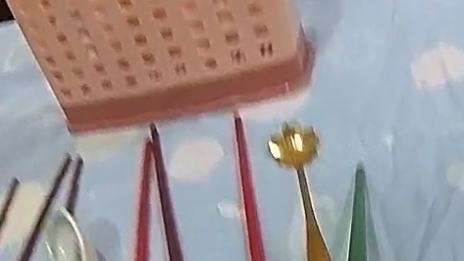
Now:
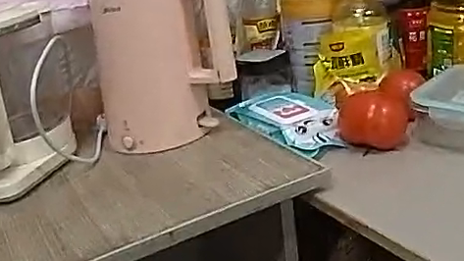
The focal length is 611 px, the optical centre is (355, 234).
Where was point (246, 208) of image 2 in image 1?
out of view
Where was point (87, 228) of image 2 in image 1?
out of view
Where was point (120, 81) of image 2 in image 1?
out of view
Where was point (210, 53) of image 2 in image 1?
out of view
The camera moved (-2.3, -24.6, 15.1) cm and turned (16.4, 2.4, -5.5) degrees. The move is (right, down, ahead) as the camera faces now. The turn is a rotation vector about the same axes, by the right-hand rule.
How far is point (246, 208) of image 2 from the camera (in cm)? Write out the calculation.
In image 1: out of view, so can't triangulate
Depth by eye: about 64.9 cm
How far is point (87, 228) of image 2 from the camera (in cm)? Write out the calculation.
In image 1: out of view, so can't triangulate
Depth by eye: about 60.7 cm
